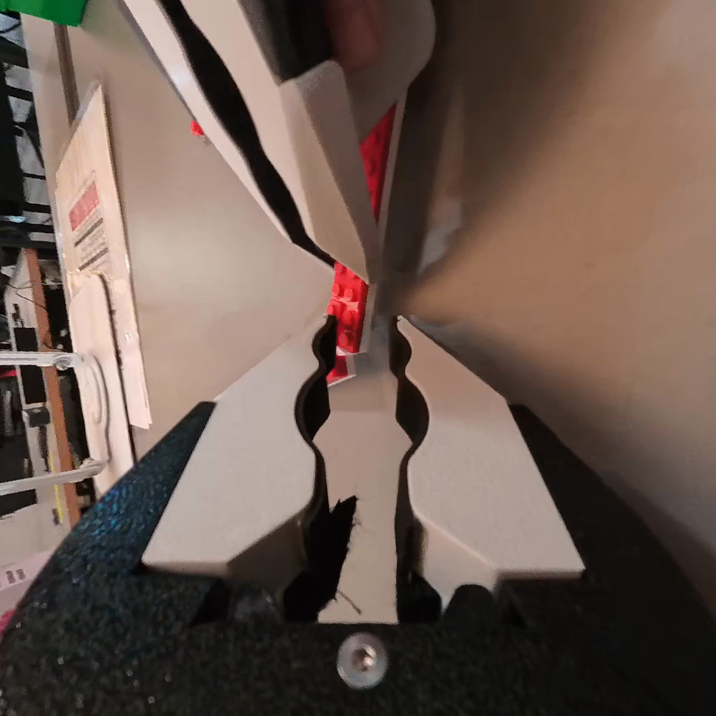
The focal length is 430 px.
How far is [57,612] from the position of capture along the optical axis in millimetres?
57

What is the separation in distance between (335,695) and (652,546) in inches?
2.06

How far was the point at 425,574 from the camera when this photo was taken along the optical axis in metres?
0.076

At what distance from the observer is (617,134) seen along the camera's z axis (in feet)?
0.332

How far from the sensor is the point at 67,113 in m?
0.440

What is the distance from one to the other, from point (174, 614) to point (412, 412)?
62 mm

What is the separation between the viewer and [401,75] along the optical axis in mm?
116

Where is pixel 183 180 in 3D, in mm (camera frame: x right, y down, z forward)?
(-107, -109, 266)

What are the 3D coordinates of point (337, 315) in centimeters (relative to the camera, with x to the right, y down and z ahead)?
(-0.7, -1.5, 15.3)

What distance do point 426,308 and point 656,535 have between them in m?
0.088

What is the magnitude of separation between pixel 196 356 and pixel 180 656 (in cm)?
24.8

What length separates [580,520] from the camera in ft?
0.229

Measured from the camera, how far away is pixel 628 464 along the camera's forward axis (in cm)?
10.6

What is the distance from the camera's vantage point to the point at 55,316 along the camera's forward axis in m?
1.461

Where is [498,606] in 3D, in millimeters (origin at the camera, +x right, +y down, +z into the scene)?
(21, 37, 63)

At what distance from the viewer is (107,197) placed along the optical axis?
368mm
